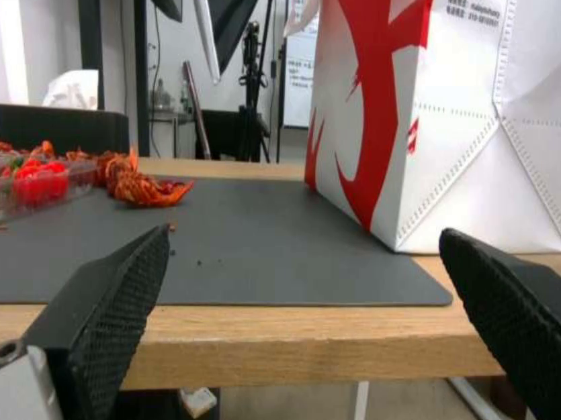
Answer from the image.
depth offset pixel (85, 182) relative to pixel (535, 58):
13 cm
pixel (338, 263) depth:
25 cm
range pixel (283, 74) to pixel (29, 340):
263 cm
